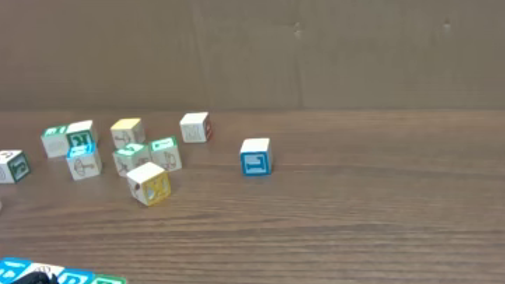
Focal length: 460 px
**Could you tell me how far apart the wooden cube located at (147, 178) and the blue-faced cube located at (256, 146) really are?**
The Euclidean distance from the wooden cube located at (147, 178) to the blue-faced cube located at (256, 146) measures 117 mm.

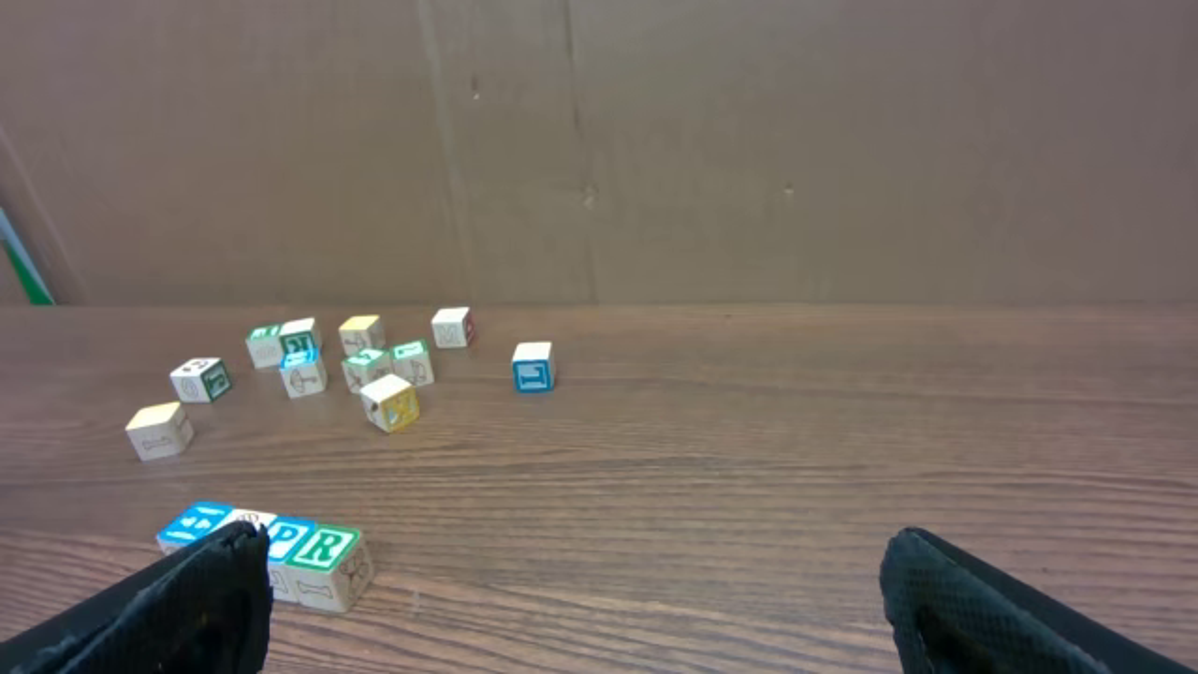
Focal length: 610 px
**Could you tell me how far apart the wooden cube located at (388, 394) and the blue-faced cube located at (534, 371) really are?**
The Euclidean distance from the wooden cube located at (388, 394) to the blue-faced cube located at (534, 371) measures 113 mm.

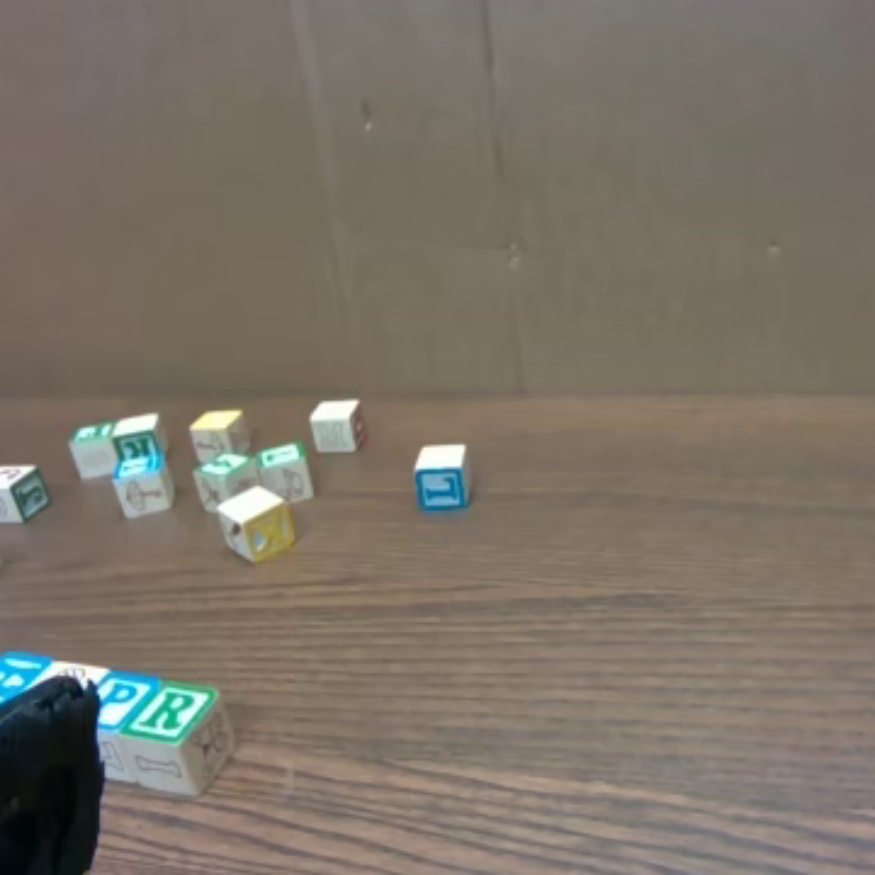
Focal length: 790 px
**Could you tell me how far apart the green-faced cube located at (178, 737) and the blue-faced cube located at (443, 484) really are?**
The Euclidean distance from the green-faced cube located at (178, 737) to the blue-faced cube located at (443, 484) measures 222 mm.

